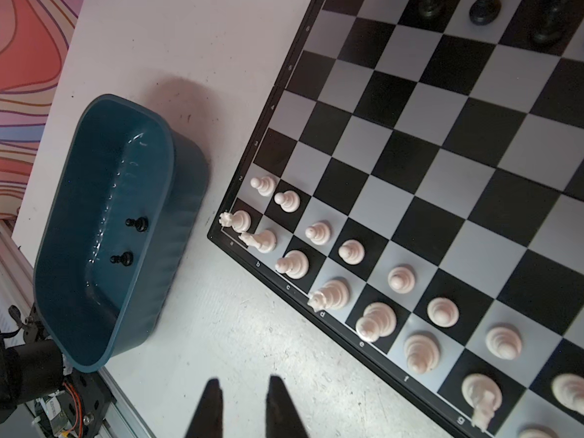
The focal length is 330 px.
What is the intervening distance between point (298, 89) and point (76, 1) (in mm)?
498

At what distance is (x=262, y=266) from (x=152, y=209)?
0.162m

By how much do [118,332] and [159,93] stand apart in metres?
0.251

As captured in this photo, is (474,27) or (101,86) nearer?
(474,27)

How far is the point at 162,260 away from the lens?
0.984 feet

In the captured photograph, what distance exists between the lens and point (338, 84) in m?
0.262

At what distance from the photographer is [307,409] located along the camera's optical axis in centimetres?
27.1

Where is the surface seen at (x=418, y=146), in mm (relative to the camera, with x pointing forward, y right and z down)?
(235, 82, -46)

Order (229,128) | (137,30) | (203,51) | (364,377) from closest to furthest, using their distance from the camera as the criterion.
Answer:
(364,377) < (229,128) < (203,51) < (137,30)

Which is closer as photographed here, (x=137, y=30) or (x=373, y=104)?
(x=373, y=104)

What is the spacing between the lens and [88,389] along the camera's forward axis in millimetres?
371

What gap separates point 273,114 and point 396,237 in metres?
0.136

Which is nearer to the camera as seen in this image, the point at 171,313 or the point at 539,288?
the point at 539,288

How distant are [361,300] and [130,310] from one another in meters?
0.201

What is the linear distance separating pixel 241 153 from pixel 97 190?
0.198 metres

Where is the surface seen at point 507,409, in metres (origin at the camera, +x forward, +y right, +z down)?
(0.208, 0.117, 0.098)

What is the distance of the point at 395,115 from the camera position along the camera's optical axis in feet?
0.795

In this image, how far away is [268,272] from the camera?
27.5 cm

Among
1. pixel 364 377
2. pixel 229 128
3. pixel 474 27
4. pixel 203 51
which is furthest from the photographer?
pixel 203 51

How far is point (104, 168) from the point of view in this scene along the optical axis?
37.0 centimetres

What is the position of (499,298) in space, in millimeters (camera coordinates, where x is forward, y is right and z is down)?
(212, 116, 42)

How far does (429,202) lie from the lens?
0.753 ft

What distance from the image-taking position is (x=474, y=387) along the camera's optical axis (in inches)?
8.04
